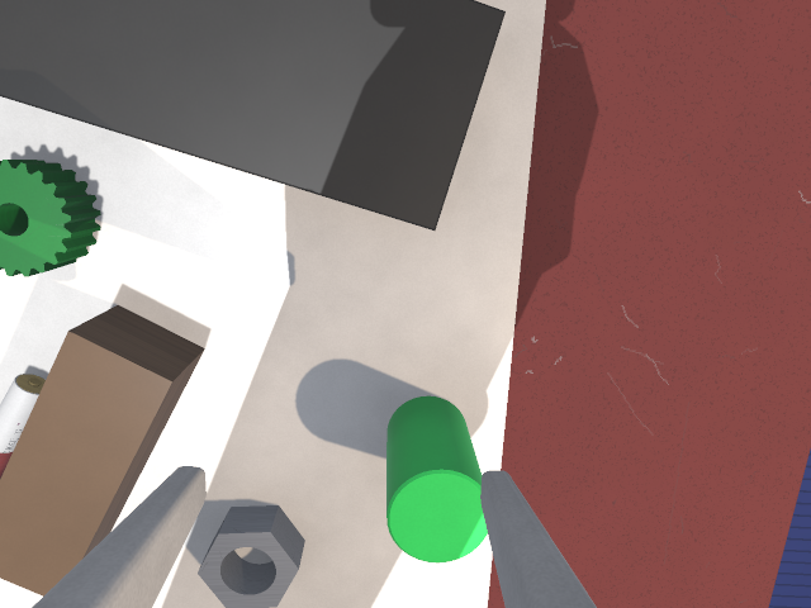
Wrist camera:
Looking through the wrist camera, the vertical separation between the gripper's forward line and the gear near (x=48, y=213) is 0.062 m up.
The gripper is lined up with the point at (x=724, y=101) once it moves 0.148 m right and 0.104 m up.
To reach the nut near (x=245, y=575), the hand has to go left.
The forward distance from the fingertips along the gripper's pointing direction to the nut near (x=245, y=575) is 0.100 m.
The along-axis distance from the fingertips to the box near (x=269, y=85) works out to 0.086 m.
The depth at the gear near (x=48, y=213) is 0.212 m.
